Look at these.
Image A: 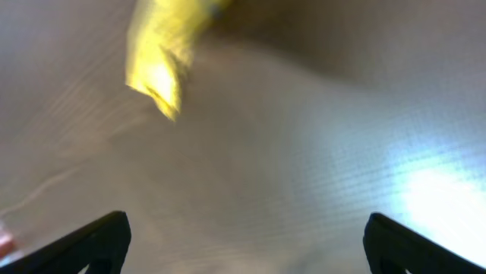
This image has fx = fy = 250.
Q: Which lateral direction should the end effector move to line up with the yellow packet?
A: left
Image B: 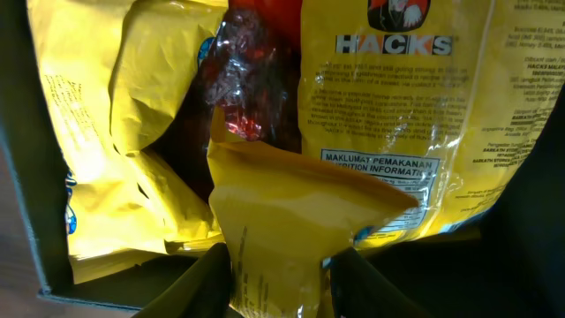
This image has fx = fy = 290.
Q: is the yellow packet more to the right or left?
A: right
